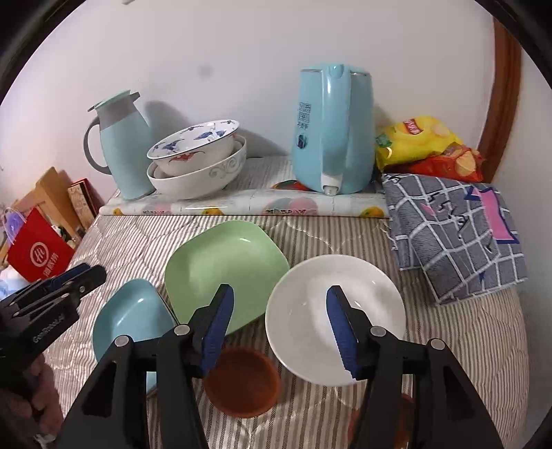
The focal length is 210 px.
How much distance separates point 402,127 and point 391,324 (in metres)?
0.353

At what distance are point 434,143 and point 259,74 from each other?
0.348 m

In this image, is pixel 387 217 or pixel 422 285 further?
pixel 387 217

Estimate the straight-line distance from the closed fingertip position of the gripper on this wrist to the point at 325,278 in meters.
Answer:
0.092

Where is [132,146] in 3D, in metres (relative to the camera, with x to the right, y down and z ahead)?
(-0.300, -0.181, 0.327)

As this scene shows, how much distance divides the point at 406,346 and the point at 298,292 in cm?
14.2

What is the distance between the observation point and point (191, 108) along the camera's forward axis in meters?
0.380

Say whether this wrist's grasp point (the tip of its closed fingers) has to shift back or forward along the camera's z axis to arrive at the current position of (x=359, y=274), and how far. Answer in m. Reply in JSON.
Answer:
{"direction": "forward", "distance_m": 0.069}

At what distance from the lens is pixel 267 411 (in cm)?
15.7

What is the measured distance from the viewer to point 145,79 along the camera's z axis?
0.313 meters

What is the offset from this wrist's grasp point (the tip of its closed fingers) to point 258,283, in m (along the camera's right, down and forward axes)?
(-0.027, 0.021, 0.126)

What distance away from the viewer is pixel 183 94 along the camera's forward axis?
35.3 centimetres

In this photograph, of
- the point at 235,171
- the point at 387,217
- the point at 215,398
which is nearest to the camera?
the point at 215,398

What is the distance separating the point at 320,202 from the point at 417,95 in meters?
0.335

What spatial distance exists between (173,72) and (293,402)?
58.5cm

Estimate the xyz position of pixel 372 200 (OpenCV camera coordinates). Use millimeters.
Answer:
(135, -52, 289)

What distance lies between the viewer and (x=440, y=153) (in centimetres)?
27.4

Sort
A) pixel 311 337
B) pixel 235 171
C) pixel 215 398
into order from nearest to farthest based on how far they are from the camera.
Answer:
pixel 215 398, pixel 311 337, pixel 235 171

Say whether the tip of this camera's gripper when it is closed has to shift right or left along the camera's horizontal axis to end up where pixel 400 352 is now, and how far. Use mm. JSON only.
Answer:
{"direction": "right", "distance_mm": 43}

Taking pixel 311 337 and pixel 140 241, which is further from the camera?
pixel 140 241

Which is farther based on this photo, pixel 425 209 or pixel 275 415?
pixel 425 209

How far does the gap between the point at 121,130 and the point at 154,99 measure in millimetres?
126

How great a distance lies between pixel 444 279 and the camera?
0.575 ft

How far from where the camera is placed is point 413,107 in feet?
1.062

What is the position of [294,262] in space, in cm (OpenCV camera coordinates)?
(1.8, 3.4, 27.0)

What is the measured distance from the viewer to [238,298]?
242 millimetres

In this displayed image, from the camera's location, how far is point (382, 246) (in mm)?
272
